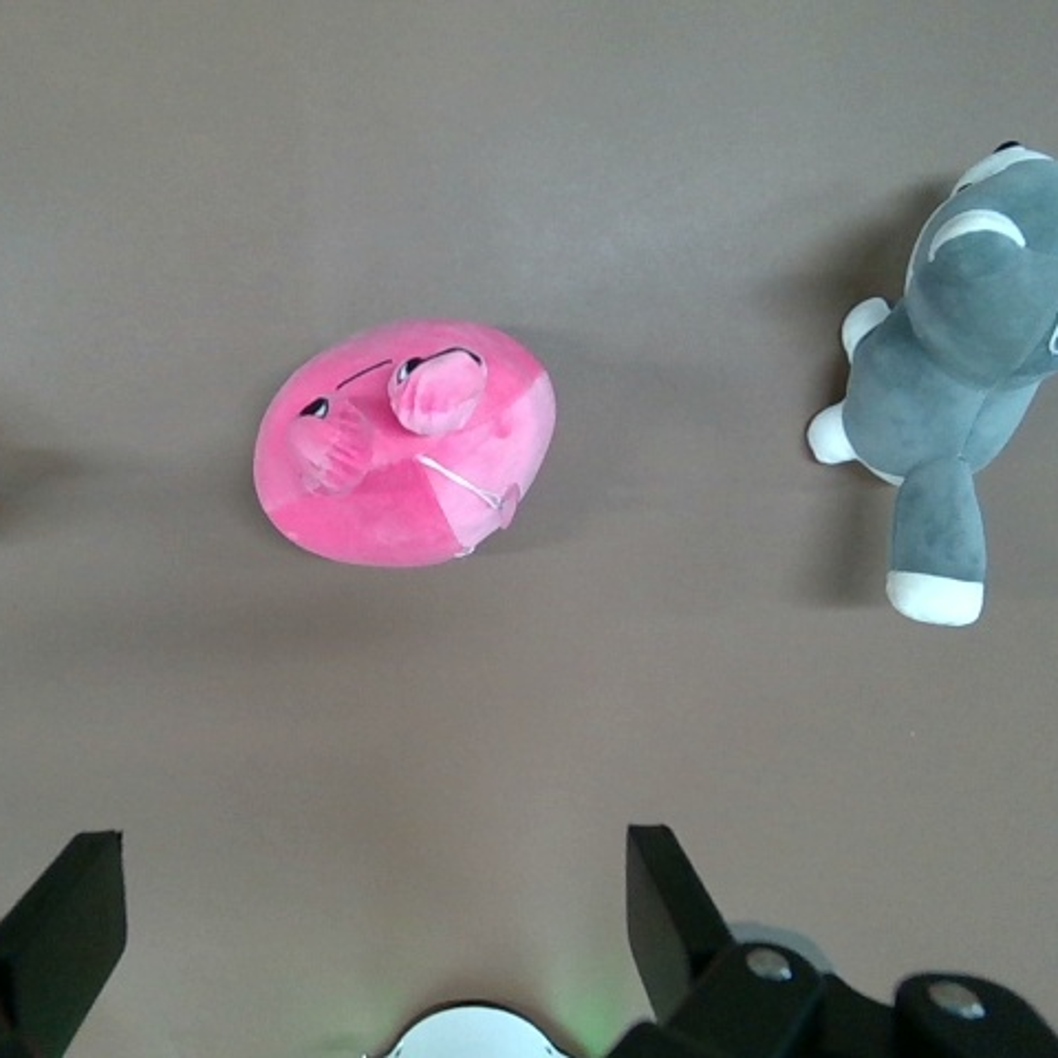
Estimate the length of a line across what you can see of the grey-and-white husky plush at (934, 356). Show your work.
True size: about 12.3 cm
Edges: (849, 312), (1028, 406)
Size in pixels = sqrt((1028 - 849)^2 + (406 - 312)^2) = 202 px
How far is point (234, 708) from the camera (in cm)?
66.1
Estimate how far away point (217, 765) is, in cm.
67.3
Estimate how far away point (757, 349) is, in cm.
58.3
